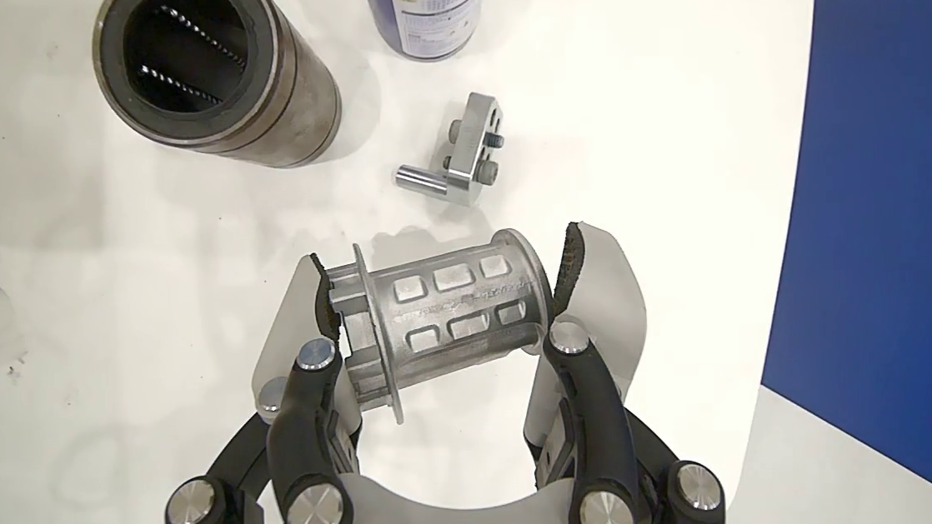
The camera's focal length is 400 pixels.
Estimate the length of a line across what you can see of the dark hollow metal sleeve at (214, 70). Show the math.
Physical size ≈ 4.7 cm
Edges: (139, 131), (283, 16)
Size in pixels = sqrt((283 - 139)^2 + (131 - 16)^2) = 184 px
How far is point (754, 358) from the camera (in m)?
0.199
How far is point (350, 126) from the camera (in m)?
0.171
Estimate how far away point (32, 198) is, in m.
0.163
